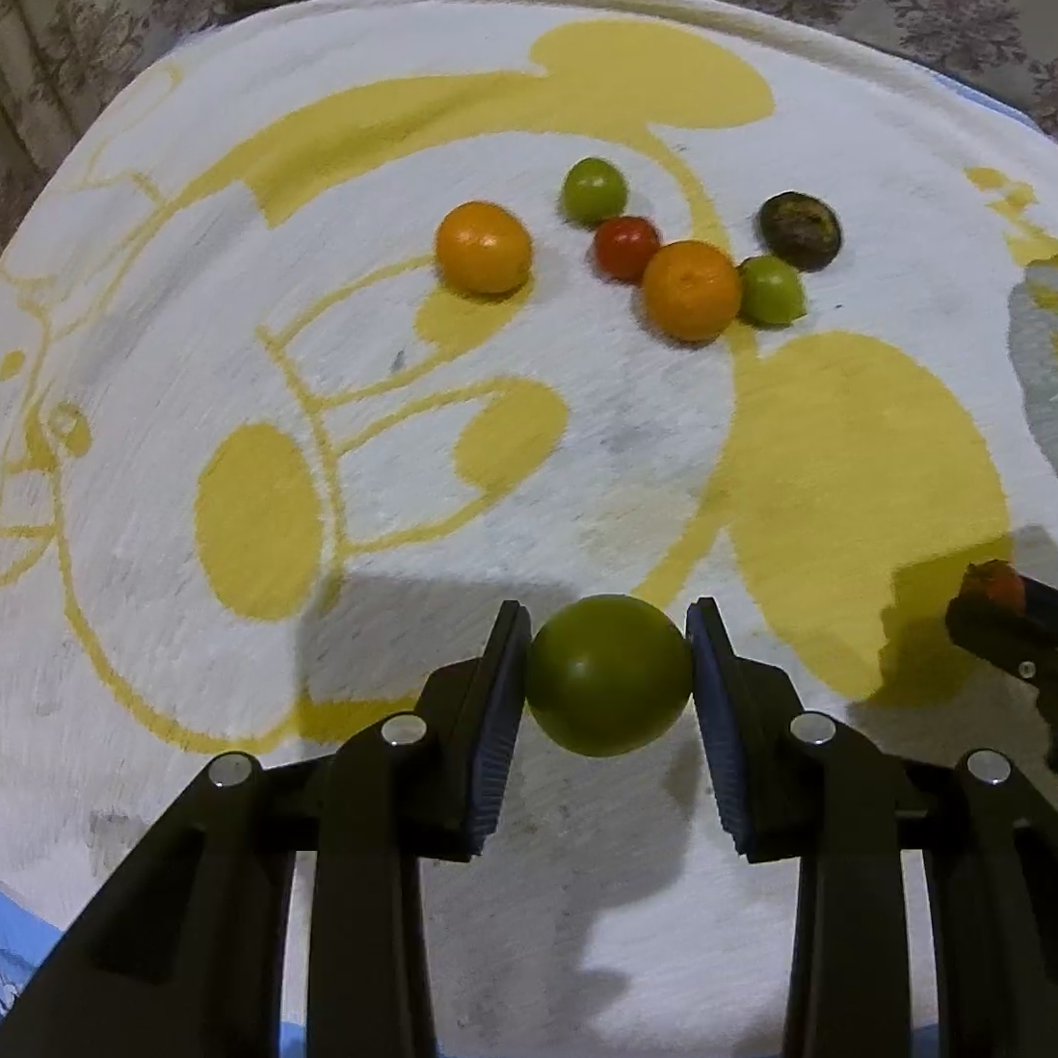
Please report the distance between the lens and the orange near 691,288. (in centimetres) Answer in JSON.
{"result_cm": 21.1}

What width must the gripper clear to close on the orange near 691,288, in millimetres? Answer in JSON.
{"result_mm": 38}

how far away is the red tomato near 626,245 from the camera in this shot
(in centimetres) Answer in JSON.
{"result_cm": 22.5}

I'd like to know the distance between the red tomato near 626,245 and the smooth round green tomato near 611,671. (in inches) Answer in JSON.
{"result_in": 7.0}

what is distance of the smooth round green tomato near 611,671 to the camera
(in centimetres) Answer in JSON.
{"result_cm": 9.9}

